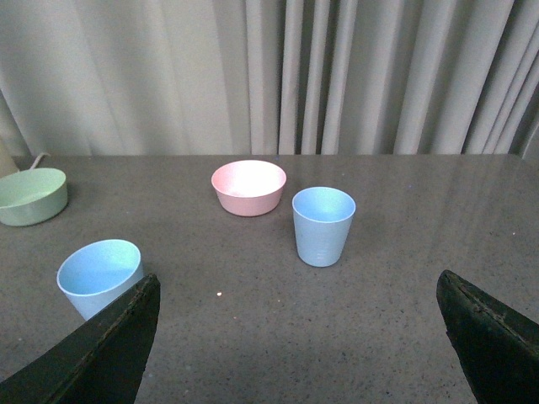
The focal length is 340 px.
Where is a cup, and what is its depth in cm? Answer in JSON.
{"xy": [324, 209], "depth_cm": 44.7}
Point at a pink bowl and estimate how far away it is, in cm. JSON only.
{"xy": [248, 185], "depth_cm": 59.5}
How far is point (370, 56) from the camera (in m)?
0.617
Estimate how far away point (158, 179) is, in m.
0.631
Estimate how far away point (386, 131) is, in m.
0.724
